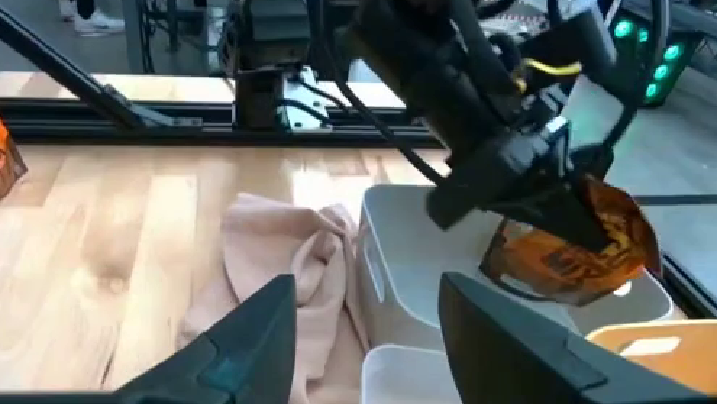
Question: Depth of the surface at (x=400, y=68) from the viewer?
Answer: about 0.29 m

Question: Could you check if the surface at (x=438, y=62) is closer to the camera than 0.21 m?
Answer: nope

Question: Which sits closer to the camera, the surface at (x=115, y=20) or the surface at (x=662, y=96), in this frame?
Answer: the surface at (x=115, y=20)

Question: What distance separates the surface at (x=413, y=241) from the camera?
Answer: about 0.41 m

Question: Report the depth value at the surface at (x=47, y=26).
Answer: about 2.63 m

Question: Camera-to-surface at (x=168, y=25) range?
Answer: about 2.75 m

